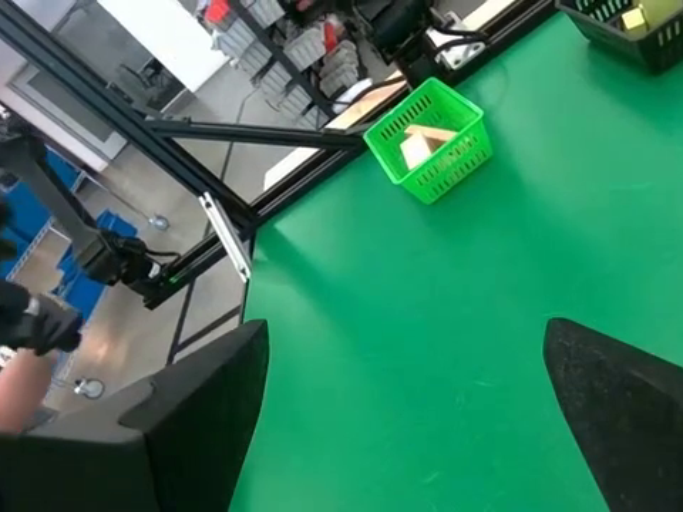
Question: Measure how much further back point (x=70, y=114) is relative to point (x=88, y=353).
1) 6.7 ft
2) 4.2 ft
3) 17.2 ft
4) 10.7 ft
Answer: 2

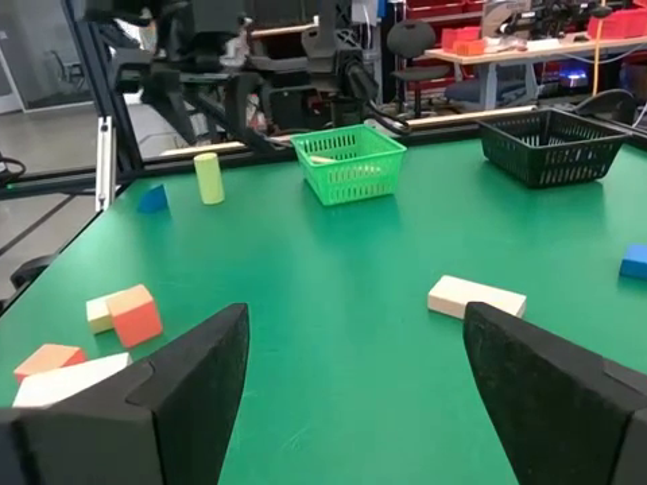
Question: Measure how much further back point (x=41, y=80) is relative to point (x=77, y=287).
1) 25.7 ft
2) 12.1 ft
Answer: 2

